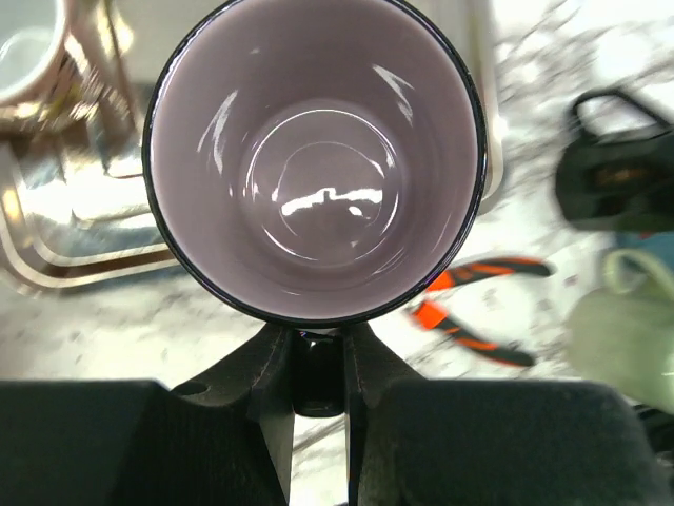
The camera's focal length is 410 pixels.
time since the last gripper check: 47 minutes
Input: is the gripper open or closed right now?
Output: closed on the mug's handle
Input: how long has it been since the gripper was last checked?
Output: it's been 47 minutes since the last gripper check.
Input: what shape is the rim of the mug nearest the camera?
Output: round, like a circle
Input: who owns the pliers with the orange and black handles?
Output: i can't tell who owns them from a photo.
Input: If I'm looking through this camera, how far away is the lilac mug seen at (316, 158)?
Output: 14 cm
Input: Based on this photo, what's the distance between the spot at pixel (311, 124) and the lilac mug seen at (316, 158)?
Output: 1 cm
Input: Which has more distance from the camera: the spot at pixel (311, 124) or the spot at pixel (108, 249)?
Output: the spot at pixel (108, 249)
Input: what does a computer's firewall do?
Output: it filters network traffic to block connections that aren't allowed.
